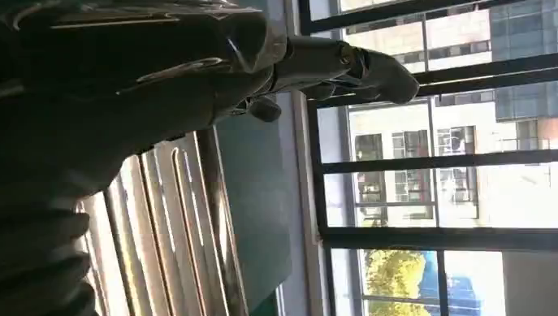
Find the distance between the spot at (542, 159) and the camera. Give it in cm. ~200.7 cm
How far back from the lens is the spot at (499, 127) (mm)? ~2147 mm
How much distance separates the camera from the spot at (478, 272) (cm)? ~226.9 cm
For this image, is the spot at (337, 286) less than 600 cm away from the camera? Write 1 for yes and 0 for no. 1
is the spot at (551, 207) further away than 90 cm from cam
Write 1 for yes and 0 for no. 1
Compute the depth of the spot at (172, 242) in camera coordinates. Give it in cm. ~35.8 cm
